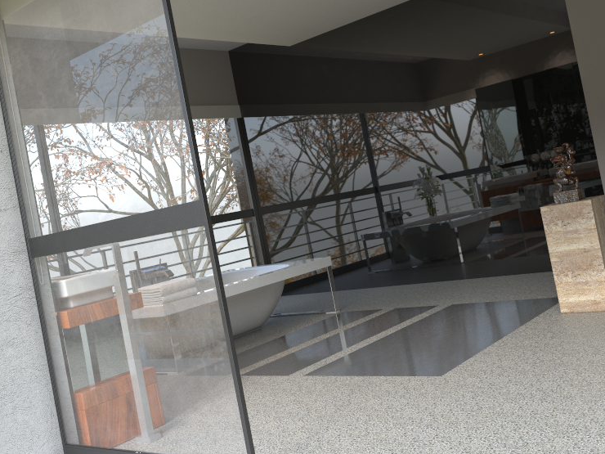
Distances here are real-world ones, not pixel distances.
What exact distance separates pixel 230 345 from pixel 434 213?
15.8ft

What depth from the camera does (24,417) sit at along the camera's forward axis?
3359 millimetres

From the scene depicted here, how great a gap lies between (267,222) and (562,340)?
502cm

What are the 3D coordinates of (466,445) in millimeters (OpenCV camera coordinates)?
(611, 811, 2742)

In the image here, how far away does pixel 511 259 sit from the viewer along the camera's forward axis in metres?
6.74

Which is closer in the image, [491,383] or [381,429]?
[381,429]

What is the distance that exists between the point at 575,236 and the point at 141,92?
109 inches

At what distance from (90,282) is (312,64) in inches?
230

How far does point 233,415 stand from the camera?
2.01 meters

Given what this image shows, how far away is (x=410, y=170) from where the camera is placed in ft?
23.9

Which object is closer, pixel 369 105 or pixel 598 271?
pixel 598 271

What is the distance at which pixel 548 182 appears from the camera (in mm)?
6398

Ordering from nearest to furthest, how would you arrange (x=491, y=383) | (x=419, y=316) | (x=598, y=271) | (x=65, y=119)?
(x=491, y=383)
(x=65, y=119)
(x=598, y=271)
(x=419, y=316)

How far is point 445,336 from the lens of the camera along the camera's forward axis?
4681mm

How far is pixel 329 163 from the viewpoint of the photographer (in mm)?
7904

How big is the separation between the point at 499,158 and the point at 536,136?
15.8 inches

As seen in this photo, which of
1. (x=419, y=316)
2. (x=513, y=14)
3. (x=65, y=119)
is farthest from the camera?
(x=513, y=14)

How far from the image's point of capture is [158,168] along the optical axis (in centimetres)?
1221

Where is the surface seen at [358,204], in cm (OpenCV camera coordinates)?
(60, -24, 774)

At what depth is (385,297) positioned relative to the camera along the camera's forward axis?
22.7 ft

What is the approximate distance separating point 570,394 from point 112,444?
1905 millimetres

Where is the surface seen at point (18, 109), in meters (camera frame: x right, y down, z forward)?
(-1.51, -0.62, 3.83)

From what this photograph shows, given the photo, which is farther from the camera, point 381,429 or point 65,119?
point 65,119
